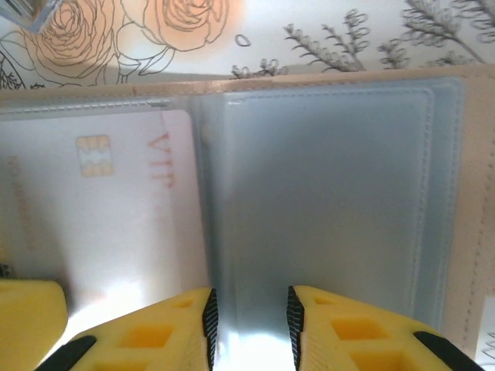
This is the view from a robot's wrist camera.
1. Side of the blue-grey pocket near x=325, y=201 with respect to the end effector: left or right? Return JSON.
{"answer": "right"}
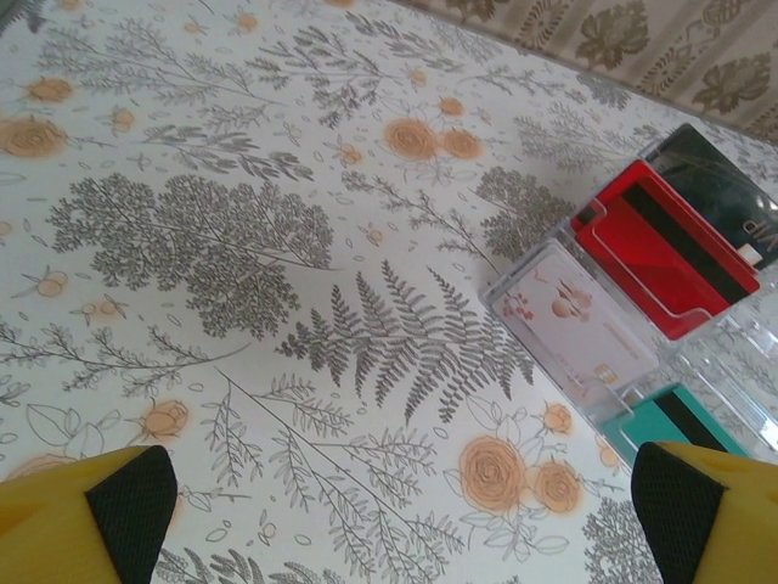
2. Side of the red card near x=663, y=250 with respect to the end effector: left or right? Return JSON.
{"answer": "right"}
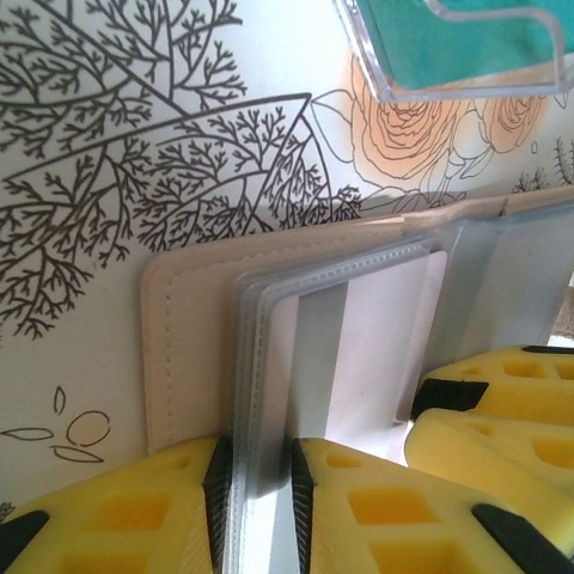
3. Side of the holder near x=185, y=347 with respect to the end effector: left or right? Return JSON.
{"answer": "left"}
